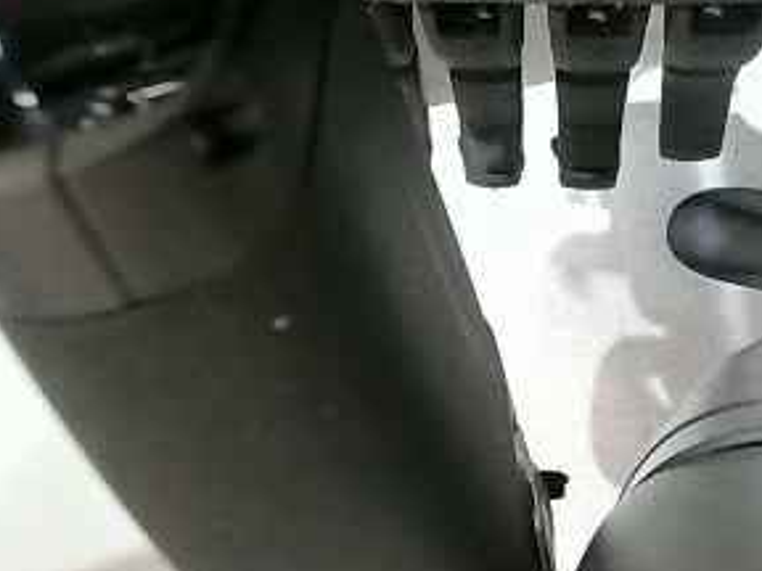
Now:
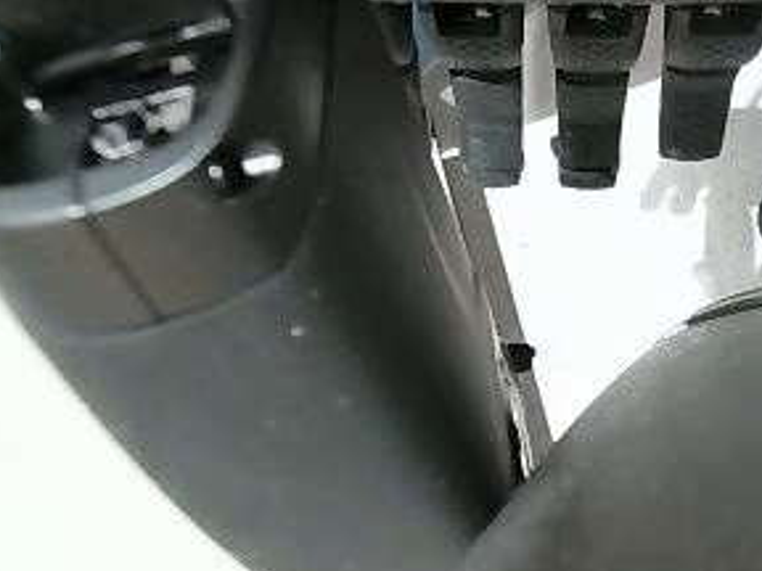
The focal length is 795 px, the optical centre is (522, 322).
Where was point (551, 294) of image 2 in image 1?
hidden
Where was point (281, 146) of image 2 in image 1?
moved
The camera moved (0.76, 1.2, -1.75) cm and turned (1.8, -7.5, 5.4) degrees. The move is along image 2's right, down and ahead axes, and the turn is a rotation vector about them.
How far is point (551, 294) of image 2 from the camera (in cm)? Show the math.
Same point in image 1: hidden, so can't triangulate
Depth ≈ 79.4 cm
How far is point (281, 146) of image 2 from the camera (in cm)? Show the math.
Same point in image 1: it moved, so can't triangulate
Depth ≈ 4.9 cm
